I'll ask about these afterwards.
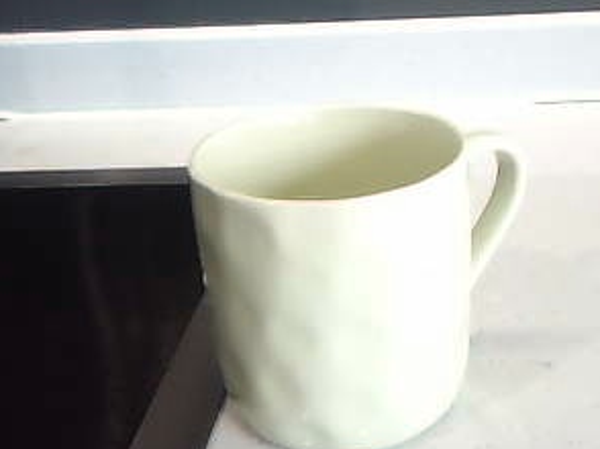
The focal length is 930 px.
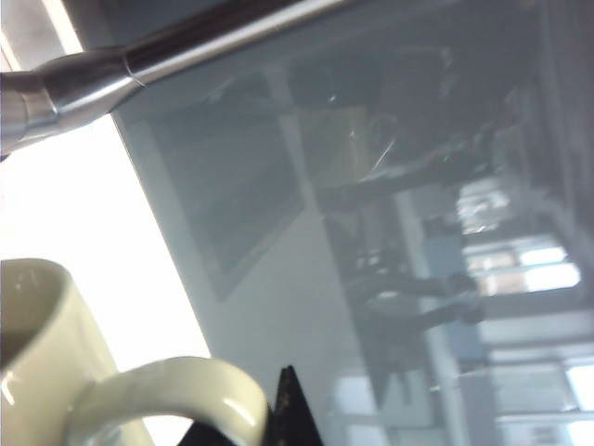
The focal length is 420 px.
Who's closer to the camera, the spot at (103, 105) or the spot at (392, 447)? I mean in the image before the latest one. The nearer one is the spot at (392, 447).
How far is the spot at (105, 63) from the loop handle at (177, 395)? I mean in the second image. My estimate is 21.8cm.
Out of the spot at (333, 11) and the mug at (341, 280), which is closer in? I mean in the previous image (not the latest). Going with the mug at (341, 280).
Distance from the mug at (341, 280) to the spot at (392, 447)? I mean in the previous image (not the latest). Approximately 6.9cm.
